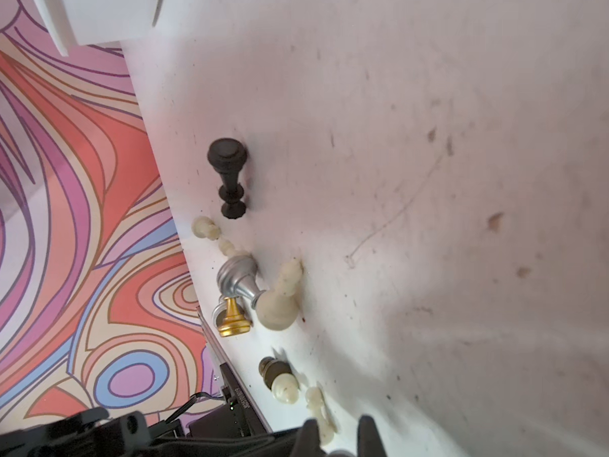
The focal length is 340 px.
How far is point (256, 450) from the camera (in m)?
0.127
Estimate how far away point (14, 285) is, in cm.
53.2
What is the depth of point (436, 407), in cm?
9.8
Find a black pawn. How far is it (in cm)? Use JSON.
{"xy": [226, 152], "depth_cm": 16.3}
